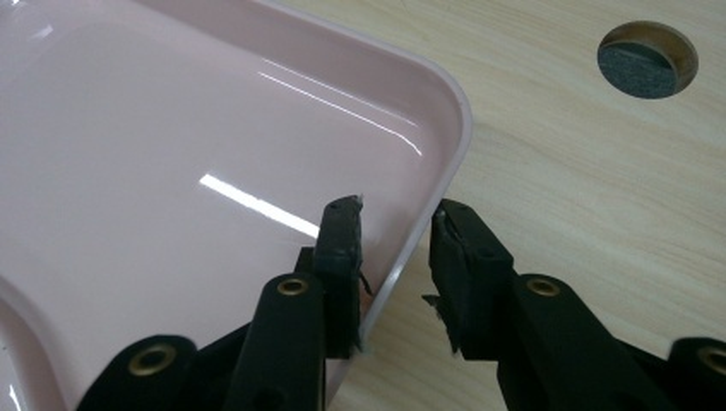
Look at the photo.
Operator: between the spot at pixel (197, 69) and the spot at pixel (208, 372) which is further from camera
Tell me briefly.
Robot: It's the spot at pixel (197, 69).
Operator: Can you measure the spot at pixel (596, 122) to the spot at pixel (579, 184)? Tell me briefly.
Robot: Close to 1.4 inches.
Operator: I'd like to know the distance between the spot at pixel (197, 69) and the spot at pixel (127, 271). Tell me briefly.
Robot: Close to 4.6 inches.
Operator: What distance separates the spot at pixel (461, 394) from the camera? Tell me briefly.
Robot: Its depth is about 6.8 inches.
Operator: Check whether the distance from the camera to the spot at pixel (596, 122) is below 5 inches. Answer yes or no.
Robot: No
